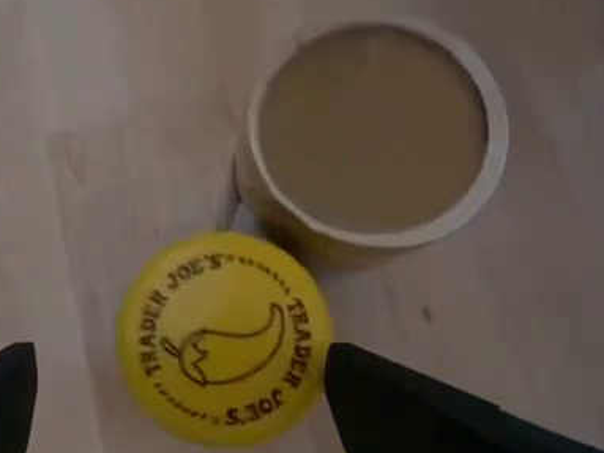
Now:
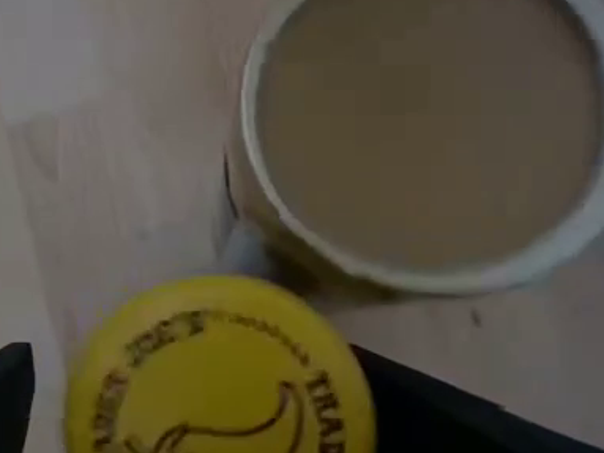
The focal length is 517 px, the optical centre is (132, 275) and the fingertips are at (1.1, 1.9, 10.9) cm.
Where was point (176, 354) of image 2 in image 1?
[201, 281]
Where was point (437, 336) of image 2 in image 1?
[396, 325]
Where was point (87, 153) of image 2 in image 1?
[112, 162]
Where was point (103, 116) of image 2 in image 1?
[126, 131]
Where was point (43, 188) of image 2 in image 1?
[74, 189]
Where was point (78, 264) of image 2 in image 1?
[102, 251]
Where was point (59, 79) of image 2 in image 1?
[92, 101]
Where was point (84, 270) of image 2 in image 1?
[107, 256]
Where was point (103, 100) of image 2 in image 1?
[127, 119]
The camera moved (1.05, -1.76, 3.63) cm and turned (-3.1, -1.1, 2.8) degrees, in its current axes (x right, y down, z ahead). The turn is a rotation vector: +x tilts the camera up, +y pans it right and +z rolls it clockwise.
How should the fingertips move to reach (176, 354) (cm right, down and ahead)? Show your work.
In image 1: (201, 281)
Lens distortion: small
With the camera's turn undone = (201, 281) rotated by (3.1, 1.1, -2.8) degrees = (211, 249)
Parallax in y = 249 - 354 = -105 px
Pixels from centre = 249 - 275 = -26 px
Depth = (focal length * move down - pixels from centre * move ahead) / parallax = (517 * (-1.76) - (-26) * 3.63) / (-105) = (-909.92 - (-94.38)) / (-105) = -815.54 / (-105) = 7.8 cm
Right of the camera = (x - centre x) * depth / focal length = (176 - 132) * 7.8 / 517 = 0.7 cm
Down from the camera = (y - centre y) * depth / focal length = (354 - 275) * 7.8 / 517 = 1.2 cm
Offset = (right, down, depth) - fingertips = (0.7, 1.2, 7.8) - (1.1, 1.9, 10.9) = (-0.4, -0.7, -3.1) cm
Is that point where the fingertips would close? maybe
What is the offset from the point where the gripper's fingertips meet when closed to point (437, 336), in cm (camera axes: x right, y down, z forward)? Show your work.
In image 1: (396, 325)
Lens distortion: small
With the camera's turn undone = (396, 325) rotated by (3.1, 1.1, -2.8) degrees = (409, 284)
Parallax in y = 284 - 336 = -52 px
Pixels from centre = 284 - 275 = 9 px
Depth = (focal length * move down - pixels from centre * move ahead) / parallax = (517 * (-1.76) - 9 * 3.63) / (-52) = (-909.92 - 32.67) / (-52) = -942.59 / (-52) = 18.1 cm
Right of the camera = (x - centre x) * depth / focal length = (437 - 132) * 18.1 / 517 = 10.7 cm
Down from the camera = (y - centre y) * depth / focal length = (336 - 275) * 18.1 / 517 = 2.1 cm
Offset = (right, down, depth) - fingertips = (10.7, 2.1, 18.1) - (1.1, 1.9, 10.9) = (9.6, 0.2, 7.2) cm
Is that point where the fingertips would close? no
